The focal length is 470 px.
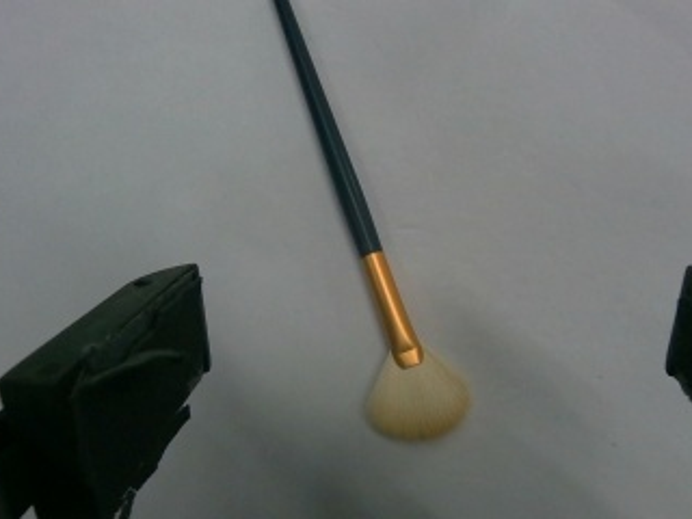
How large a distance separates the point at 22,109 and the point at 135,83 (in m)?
0.039

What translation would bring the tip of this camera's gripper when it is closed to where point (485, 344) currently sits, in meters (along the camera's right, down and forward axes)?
(0.023, 0.020, 0.029)

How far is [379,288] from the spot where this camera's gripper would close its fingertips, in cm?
3.4

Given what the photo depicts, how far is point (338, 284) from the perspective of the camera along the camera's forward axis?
0.487 ft

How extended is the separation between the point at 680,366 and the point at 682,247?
0.269 ft

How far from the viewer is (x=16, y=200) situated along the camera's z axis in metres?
0.165

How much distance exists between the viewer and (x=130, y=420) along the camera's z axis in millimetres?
71

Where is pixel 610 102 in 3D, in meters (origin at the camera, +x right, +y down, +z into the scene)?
(0.092, -0.054, 0.154)

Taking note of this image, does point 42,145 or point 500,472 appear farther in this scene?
point 42,145

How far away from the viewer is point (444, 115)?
0.158 meters

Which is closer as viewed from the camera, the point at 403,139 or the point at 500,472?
the point at 500,472

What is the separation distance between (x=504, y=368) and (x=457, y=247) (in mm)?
40

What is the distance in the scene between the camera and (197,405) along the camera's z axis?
145 millimetres

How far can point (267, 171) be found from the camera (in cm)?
15.9

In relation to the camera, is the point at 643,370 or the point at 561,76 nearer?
the point at 643,370

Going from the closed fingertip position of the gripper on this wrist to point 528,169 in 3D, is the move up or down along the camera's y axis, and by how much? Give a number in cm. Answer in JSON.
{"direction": "up", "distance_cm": 3.6}

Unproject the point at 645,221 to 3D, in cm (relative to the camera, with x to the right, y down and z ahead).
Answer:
(9.8, -1.2, 14.4)

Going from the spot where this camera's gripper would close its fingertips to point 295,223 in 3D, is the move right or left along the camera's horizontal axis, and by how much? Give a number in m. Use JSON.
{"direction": "left", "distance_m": 0.036}

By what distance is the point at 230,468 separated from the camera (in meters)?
0.140

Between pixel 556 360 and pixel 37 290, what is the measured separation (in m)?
0.163

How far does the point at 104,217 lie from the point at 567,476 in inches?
6.48

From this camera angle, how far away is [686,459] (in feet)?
0.419

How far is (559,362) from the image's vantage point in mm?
137

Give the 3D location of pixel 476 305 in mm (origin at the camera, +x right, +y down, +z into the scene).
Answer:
(41, 14, 143)

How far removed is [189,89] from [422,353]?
12.0cm
